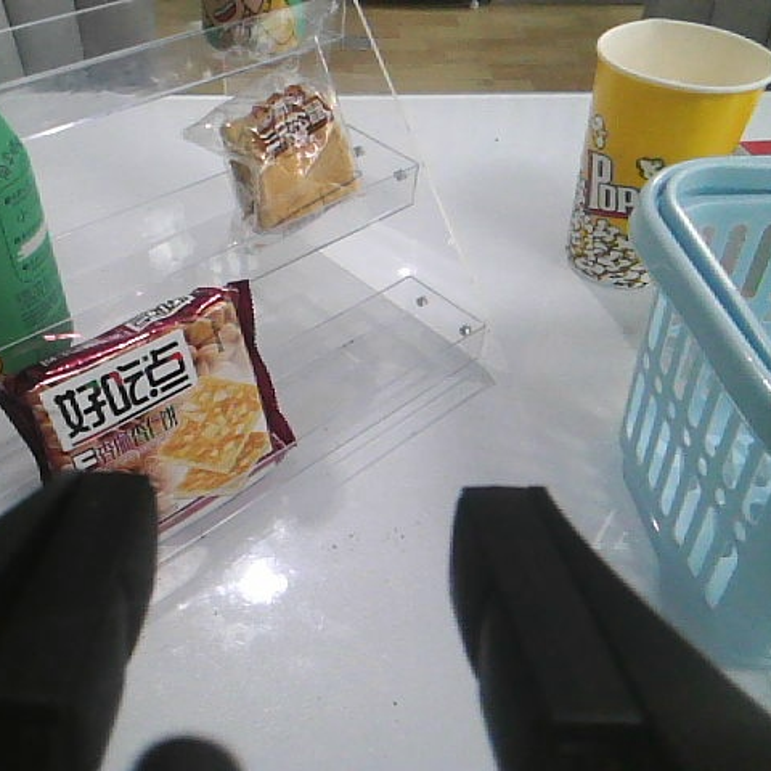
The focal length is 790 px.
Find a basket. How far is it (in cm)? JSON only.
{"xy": [762, 338], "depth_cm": 32.0}
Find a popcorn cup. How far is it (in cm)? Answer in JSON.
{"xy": [677, 84], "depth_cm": 51.3}
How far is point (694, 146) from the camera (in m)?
0.543
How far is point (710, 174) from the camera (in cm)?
41.6
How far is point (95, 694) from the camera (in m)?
0.080
